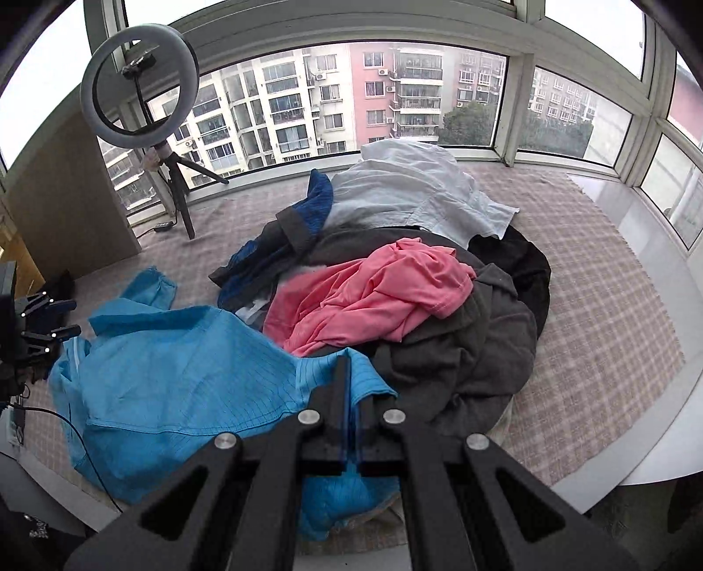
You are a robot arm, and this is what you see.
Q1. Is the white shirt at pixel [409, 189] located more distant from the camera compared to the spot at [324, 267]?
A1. Yep

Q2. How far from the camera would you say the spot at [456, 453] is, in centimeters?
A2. 6.7 centimeters

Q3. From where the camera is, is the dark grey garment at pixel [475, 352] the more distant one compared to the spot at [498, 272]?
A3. Nope

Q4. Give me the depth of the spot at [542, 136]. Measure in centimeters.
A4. 55.1 centimeters

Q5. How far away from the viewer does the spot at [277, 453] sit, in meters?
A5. 0.063 meters

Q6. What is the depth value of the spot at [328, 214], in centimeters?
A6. 34.6 centimeters

